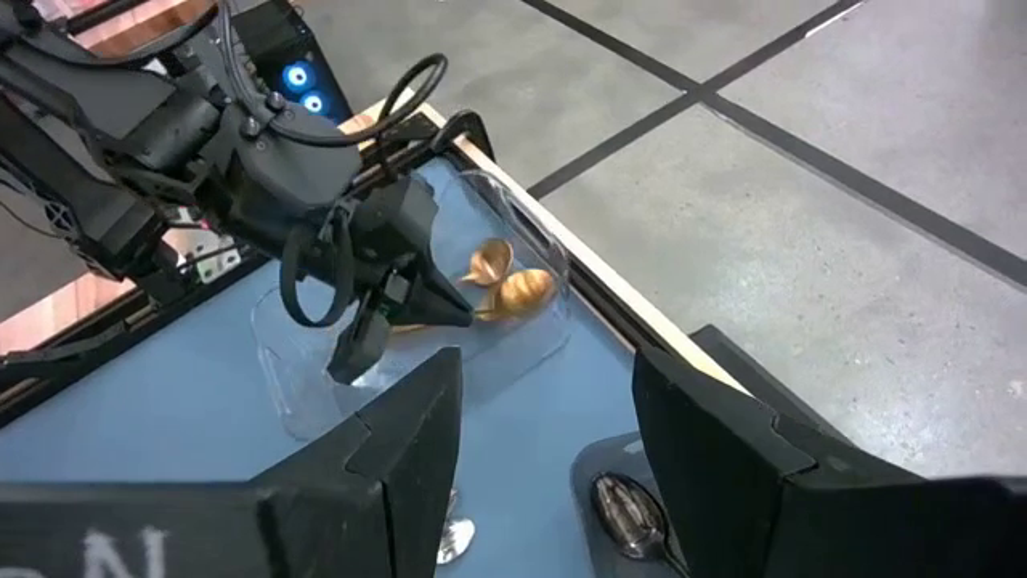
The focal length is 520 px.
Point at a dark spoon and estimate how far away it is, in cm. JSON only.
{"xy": [633, 519], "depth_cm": 36.7}
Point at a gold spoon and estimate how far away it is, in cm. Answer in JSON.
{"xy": [493, 256], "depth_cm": 54.0}
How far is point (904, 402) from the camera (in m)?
1.162
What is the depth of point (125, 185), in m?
0.328
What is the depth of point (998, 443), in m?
1.077
